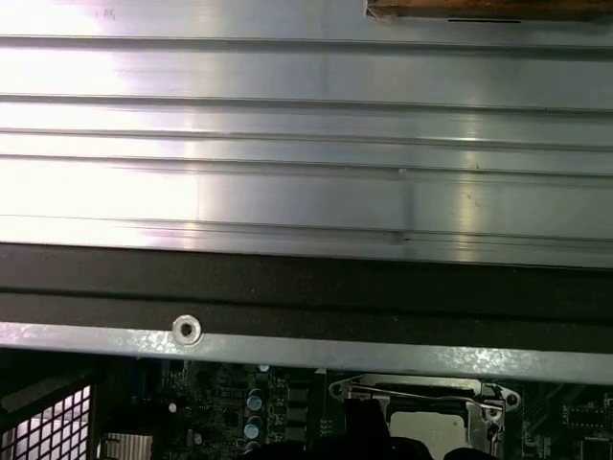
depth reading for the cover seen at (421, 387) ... 0.204 m
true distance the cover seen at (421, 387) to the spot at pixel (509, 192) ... 0.135 m
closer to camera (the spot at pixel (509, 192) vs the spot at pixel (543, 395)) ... The spot at pixel (543, 395)
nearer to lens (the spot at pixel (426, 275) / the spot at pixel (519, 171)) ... The spot at pixel (426, 275)
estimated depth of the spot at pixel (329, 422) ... 0.207 m
